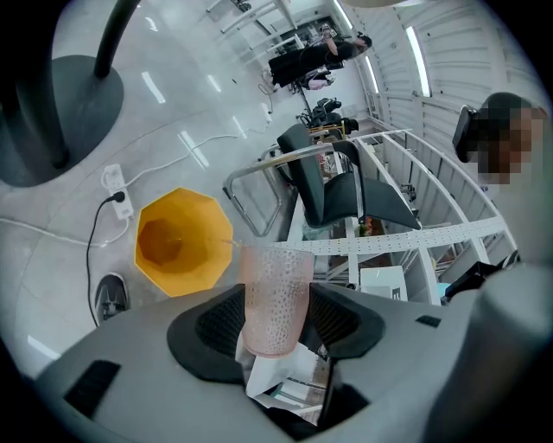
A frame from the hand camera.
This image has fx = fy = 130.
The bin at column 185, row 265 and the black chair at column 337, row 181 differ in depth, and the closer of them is the bin.
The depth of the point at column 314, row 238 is one hundred twenty centimetres.
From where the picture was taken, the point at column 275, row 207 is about one hundred sixteen centimetres away.
